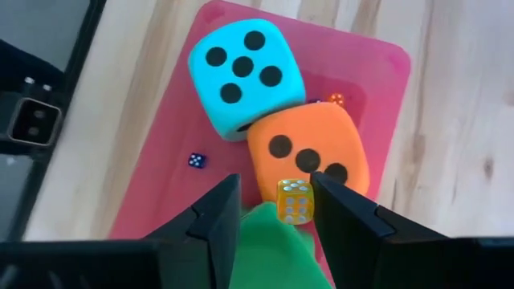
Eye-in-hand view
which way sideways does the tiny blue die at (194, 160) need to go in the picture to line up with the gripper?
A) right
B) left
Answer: A
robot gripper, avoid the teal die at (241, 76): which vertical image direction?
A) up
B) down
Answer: B
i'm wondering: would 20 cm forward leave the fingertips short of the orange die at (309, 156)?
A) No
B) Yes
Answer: A
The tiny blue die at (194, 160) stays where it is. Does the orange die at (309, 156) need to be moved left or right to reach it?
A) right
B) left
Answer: B
